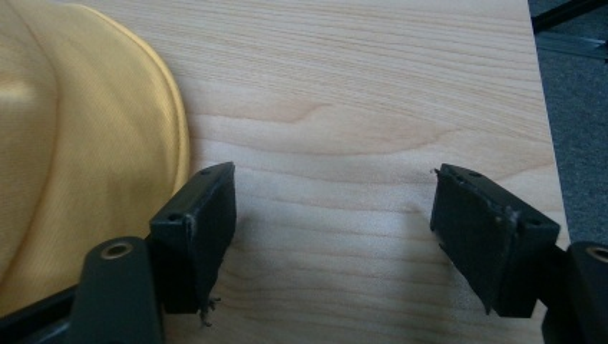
The distance between the camera and the spot at pixel (436,212) comes out to 10.0 centimetres.
From the lens, the spot at pixel (211,202) is about 7.4 centimetres away.
The spot at pixel (377,141) and the spot at pixel (75,230) differ in depth, and the closer of them is the spot at pixel (75,230).
Checking the spot at pixel (379,36) against the spot at pixel (244,263), the farther from the camera turns out to be the spot at pixel (379,36).
The photo places the spot at pixel (257,202) at a depth of 11.1 centimetres.
